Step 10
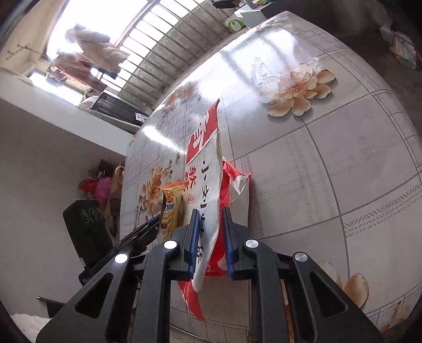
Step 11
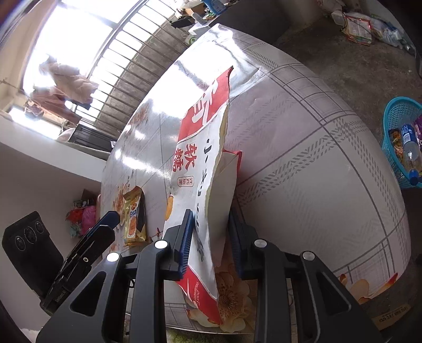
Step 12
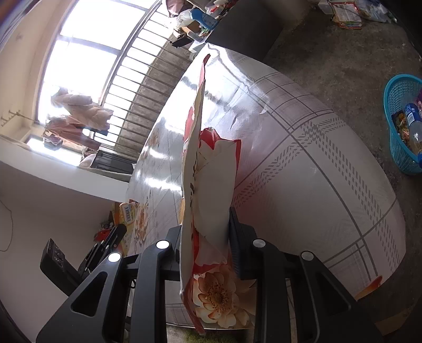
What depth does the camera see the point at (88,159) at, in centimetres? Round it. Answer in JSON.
{"result_cm": 192}
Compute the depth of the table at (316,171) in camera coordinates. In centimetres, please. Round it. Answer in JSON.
{"result_cm": 11}
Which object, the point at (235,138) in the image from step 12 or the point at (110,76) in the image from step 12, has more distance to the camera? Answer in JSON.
{"result": "point at (110,76) in the image from step 12"}
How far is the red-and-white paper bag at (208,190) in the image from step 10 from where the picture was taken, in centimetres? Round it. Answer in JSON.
{"result_cm": 12}
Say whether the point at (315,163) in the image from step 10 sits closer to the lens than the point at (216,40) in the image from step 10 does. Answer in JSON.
{"result": true}
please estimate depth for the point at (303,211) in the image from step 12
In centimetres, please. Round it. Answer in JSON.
{"result_cm": 11}
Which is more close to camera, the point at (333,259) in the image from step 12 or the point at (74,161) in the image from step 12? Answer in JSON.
{"result": "point at (333,259) in the image from step 12"}
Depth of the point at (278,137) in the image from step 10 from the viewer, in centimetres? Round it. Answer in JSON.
{"result_cm": 18}
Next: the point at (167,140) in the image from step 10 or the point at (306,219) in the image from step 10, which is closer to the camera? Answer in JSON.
{"result": "point at (306,219) in the image from step 10"}
